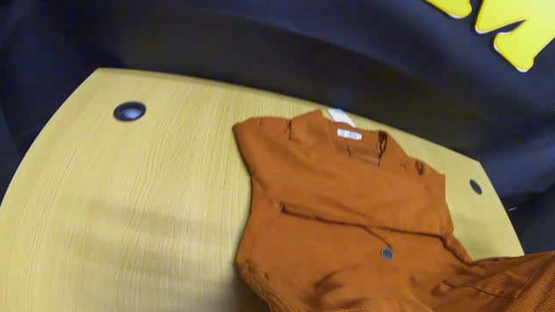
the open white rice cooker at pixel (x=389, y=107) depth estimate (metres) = not visible
table position in the image = (x=117, y=246)
